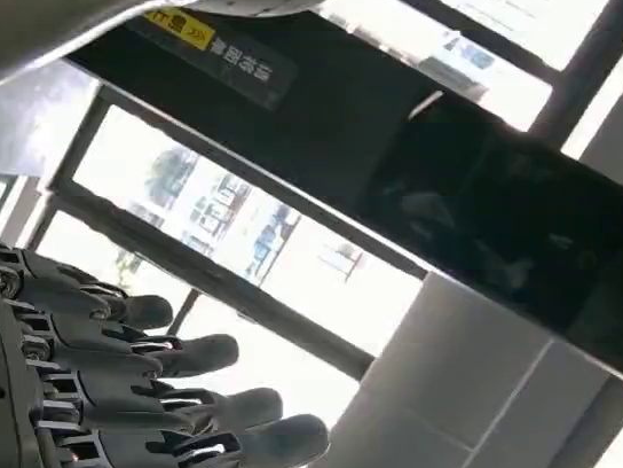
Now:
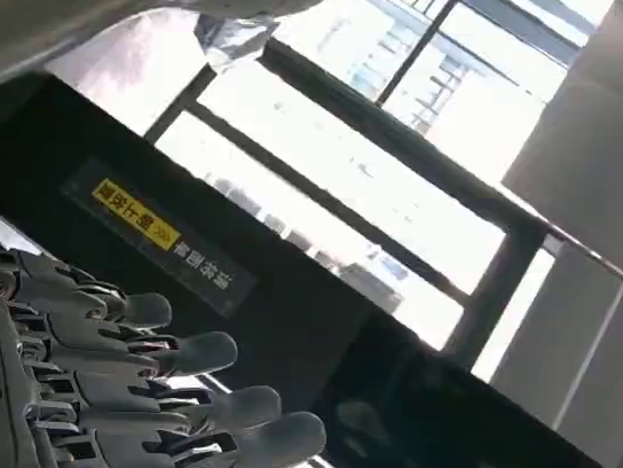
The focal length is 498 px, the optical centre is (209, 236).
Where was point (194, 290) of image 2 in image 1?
[235, 87]
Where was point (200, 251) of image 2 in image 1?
[238, 46]
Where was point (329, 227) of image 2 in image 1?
[398, 18]
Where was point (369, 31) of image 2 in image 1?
out of view
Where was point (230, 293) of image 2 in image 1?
[272, 85]
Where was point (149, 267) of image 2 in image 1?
[188, 71]
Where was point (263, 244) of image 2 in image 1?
[304, 28]
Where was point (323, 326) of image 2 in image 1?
[372, 106]
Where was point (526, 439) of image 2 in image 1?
[590, 195]
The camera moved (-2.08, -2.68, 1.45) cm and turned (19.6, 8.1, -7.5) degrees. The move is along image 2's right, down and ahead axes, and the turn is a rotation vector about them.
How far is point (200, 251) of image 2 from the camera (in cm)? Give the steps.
Match in image 1: (238, 46)
Lens distortion: small
Without the rotation = (238, 46) rotated by (-19.6, -8.1, 7.5) degrees = (180, 225)
Shift in y = 225 − 251 = -26 px
Pixels from centre = 225 − 236 = -11 px
Depth = (focal length × move down − pixels from centre × move ahead) / shift = (498 × (-2.68) − (-11) × 1.45) / (-26) = (-1334.64 − (-15.95)) / (-26) = -1318.69 / (-26) = 50.7 cm
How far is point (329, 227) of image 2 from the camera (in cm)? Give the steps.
Match in image 1: (398, 18)
Lens distortion: small
Without the rotation = (398, 18) rotated by (-19.6, -8.1, 7.5) degrees = (323, 224)
Shift in x = 323 − 329 = -6 px, too small to triangulate
Estimated depth ≈ 273.5 cm
